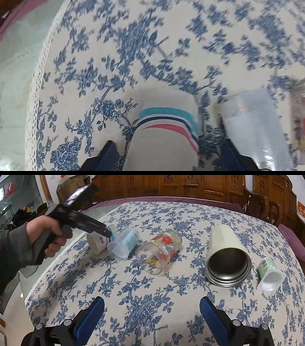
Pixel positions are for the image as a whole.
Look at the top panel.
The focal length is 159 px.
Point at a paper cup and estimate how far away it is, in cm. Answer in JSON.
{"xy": [164, 151], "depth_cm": 10.4}
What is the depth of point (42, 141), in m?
0.167
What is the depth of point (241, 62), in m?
0.193
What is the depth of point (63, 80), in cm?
19.8
